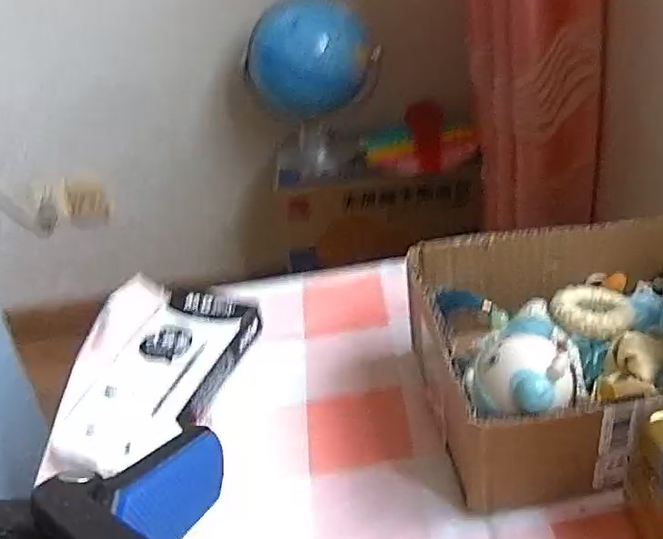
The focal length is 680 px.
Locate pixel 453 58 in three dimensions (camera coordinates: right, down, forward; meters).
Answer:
(0.221, -0.395, 1.215)

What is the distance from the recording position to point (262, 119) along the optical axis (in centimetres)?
125.3

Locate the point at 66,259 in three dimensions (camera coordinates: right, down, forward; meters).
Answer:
(-0.568, -0.021, 1.373)

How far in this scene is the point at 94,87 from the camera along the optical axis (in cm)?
119.9

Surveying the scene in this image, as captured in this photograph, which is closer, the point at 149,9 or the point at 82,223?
the point at 149,9

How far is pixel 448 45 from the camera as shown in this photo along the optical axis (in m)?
1.202

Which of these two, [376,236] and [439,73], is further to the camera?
[439,73]

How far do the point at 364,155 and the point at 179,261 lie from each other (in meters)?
0.480

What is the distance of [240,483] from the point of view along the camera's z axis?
0.342 meters

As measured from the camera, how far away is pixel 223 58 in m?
1.193

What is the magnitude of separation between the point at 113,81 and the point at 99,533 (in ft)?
4.064

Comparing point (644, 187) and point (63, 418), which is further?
point (644, 187)

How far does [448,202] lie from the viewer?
1080 mm

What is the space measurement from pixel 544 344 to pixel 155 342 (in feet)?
0.810

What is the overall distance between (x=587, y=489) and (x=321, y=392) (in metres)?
0.163

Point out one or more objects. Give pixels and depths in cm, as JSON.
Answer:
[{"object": "checked tablecloth", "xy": [362, 427], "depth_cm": 36.3}]

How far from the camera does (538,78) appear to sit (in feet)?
2.675

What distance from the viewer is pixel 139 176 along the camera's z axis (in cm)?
129.3
